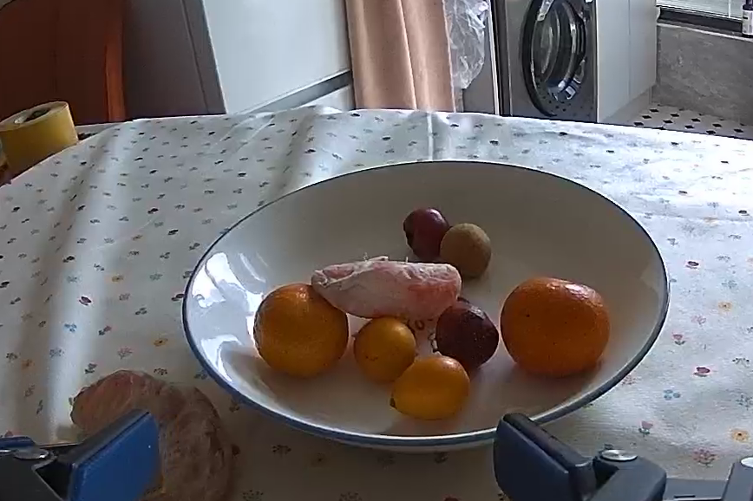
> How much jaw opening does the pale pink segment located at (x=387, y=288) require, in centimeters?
2.3 centimeters
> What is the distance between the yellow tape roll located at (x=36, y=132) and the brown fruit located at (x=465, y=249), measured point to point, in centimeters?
45.9 centimeters
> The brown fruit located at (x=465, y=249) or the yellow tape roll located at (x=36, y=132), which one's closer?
the brown fruit
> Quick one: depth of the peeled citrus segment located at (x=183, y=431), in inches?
9.1 inches
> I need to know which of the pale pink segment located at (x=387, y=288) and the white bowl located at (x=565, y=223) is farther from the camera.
the white bowl
